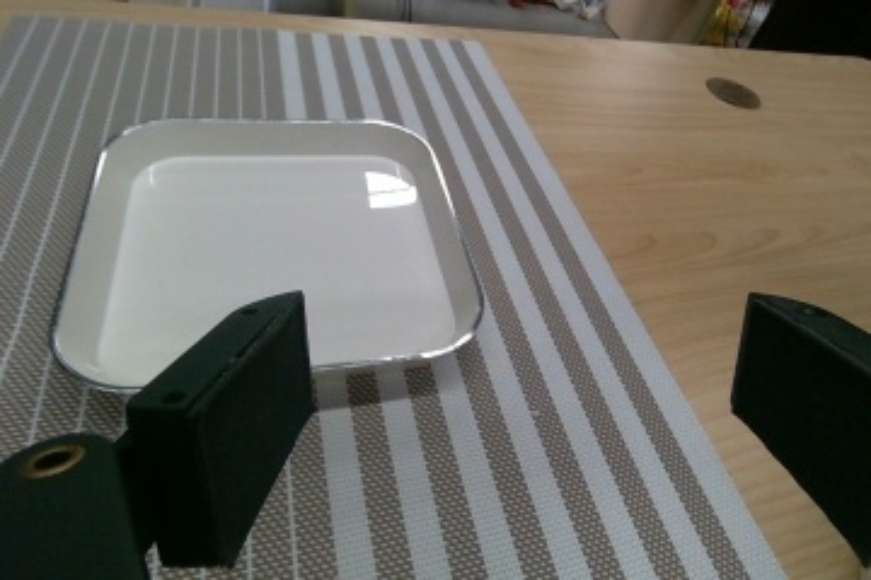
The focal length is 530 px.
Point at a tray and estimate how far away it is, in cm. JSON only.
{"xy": [267, 242], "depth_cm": 23.7}
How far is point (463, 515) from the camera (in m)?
0.177
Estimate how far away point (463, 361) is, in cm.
21.7
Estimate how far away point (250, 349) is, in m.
0.074
